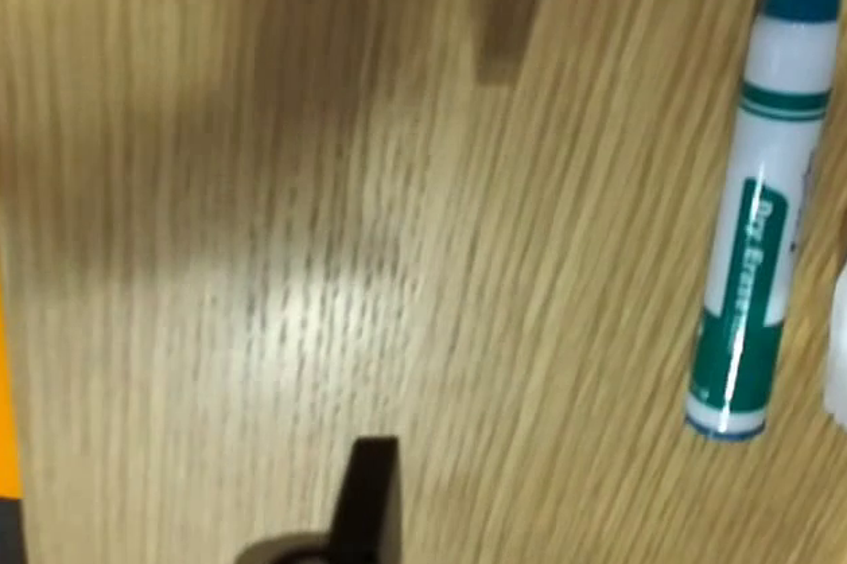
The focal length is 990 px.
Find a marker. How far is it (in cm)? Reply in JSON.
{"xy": [753, 226], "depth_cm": 20.9}
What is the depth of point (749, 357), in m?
0.224
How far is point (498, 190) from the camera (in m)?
0.212
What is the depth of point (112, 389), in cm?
24.2
